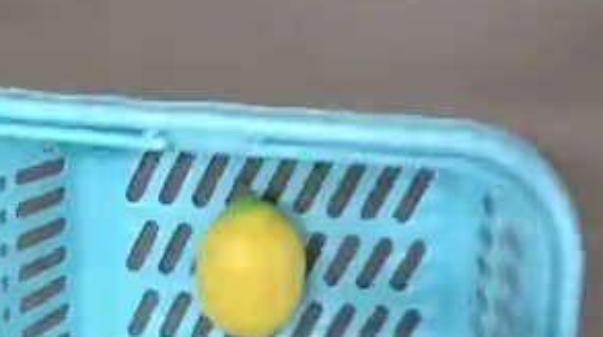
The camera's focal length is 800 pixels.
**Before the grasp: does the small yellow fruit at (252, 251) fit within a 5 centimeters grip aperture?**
no

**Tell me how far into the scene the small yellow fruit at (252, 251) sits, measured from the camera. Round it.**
Roughly 47 centimeters.

